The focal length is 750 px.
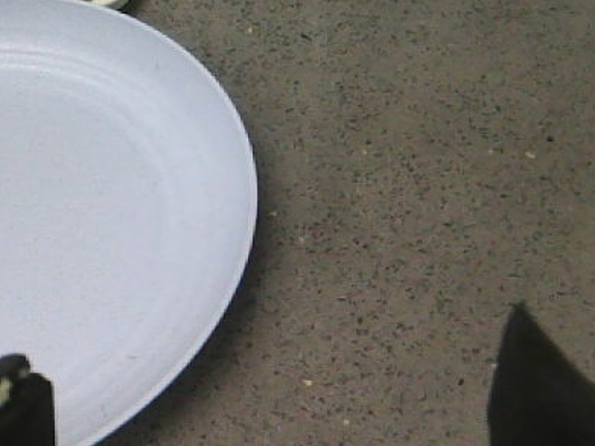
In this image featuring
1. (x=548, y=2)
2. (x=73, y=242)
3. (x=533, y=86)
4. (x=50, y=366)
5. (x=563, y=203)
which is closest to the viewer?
(x=50, y=366)

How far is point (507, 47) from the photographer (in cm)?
38.0

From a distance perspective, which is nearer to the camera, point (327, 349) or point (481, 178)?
point (327, 349)

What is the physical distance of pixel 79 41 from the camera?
329 millimetres

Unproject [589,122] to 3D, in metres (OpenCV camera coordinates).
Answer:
(0.134, -0.046, 0.354)

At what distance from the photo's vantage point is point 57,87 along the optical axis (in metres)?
0.33

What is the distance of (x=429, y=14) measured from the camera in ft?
1.28

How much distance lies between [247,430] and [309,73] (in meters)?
0.18

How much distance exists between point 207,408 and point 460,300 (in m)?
0.10

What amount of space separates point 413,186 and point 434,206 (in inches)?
0.51

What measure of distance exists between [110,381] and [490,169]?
7.24 inches

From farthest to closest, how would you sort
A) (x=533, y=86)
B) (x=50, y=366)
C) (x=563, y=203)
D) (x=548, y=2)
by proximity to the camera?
1. (x=548, y=2)
2. (x=533, y=86)
3. (x=563, y=203)
4. (x=50, y=366)

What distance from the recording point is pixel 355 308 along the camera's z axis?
286 mm

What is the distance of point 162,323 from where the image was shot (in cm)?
26.6

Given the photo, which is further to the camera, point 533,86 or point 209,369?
point 533,86

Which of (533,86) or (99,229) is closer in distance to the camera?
(99,229)

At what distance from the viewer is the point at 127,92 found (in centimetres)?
32.6

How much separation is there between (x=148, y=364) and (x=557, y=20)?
279 millimetres

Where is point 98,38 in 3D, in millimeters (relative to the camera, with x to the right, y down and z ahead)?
(-89, -82, 327)

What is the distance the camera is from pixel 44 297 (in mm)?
274

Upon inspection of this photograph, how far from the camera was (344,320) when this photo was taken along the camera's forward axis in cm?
28.3

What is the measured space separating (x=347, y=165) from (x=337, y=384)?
102 mm

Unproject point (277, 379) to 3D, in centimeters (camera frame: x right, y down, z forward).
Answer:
(-0.7, 5.5, 26.7)
